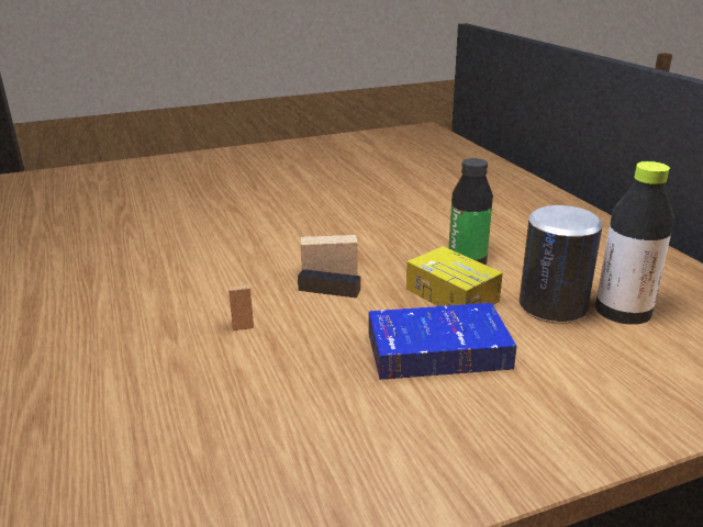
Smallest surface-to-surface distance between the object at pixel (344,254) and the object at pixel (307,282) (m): 0.005
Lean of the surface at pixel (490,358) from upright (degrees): 0
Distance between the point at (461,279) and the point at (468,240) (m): 0.095
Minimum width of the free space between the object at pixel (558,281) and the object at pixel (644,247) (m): 0.010
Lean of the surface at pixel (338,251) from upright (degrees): 0
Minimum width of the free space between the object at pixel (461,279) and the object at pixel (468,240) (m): 0.024
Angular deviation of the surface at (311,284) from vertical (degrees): 0
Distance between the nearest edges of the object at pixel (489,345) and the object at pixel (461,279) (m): 0.012
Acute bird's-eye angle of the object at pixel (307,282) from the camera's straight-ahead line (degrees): 75
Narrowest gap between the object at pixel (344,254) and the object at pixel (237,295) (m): 0.107
